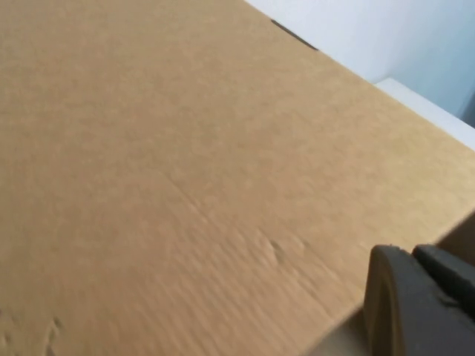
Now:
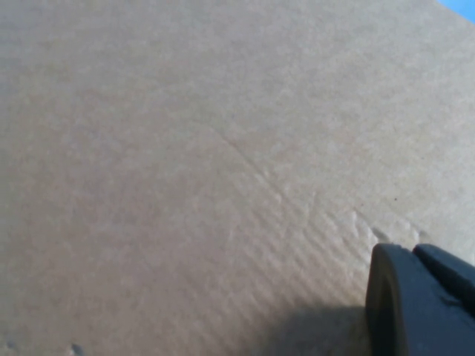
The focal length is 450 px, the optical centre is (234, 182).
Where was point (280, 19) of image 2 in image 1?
[221, 88]
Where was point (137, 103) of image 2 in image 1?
[106, 155]
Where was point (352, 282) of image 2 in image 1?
[252, 279]
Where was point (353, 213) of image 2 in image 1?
[258, 231]
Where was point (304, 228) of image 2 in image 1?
[221, 242]
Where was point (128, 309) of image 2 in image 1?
[93, 296]
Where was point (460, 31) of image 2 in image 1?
[362, 93]
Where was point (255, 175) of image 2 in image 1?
[190, 205]
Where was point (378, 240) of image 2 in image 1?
[274, 249]
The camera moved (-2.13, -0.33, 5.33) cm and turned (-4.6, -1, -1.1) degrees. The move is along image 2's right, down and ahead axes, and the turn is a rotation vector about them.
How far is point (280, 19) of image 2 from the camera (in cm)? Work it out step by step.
Match in image 1: (221, 88)
Lens distortion: small
Corrected for the turn = (221, 88) rotated by (4.6, 1, 1.1) degrees = (231, 49)
Parallax in x = 231 − 280 = -49 px
Pixels from centre = 231 − 234 = -3 px
Depth = (focal length × move right − pixels from centre × move ahead) / parallax = (450 × (-2.13) − (-3) × 5.33) / (-49) = (-958.5 − (-15.99)) / (-49) = -942.51 / (-49) = 19.2 cm
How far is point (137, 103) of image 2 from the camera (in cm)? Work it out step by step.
Match in image 1: (106, 155)
Lens distortion: small
Corrected for the turn = (106, 155) rotated by (4.6, 1, 1.1) degrees = (114, 116)
Parallax in x = 114 − 137 = -23 px
Pixels from centre = 114 − 234 = -120 px
Depth = (focal length × move right − pixels from centre × move ahead) / parallax = (450 × (-2.13) − (-120) × 5.33) / (-23) = (-958.5 − (-639.6)) / (-23) = -318.9 / (-23) = 13.9 cm
